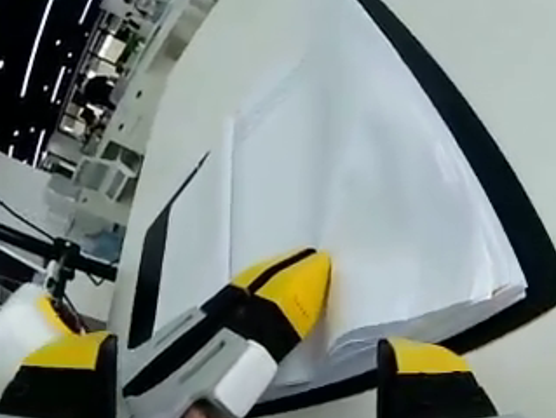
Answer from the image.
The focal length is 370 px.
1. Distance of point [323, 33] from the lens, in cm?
29.9 cm
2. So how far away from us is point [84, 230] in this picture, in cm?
387.7 cm
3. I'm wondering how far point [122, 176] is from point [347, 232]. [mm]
3328 mm
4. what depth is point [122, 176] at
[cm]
316.5 cm
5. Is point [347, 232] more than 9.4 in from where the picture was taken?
no
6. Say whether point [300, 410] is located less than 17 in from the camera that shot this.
yes
